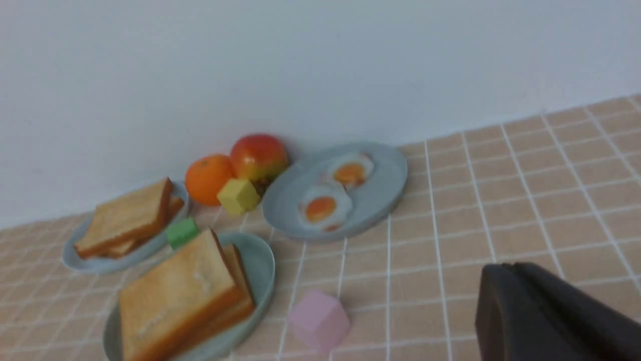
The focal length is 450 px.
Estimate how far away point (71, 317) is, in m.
0.542
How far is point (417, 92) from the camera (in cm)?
57.4
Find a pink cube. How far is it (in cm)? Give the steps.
Pixel: (317, 319)
Endpoints: (299, 303), (342, 338)
Size in the image = √((342 - 299)² + (338 - 303)²) = 55 px
True size ≈ 4.7 cm
Depth = focal length · true size / size in the image = 450 · 4.7 / 55 = 38.5 cm
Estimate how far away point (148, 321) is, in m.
0.426
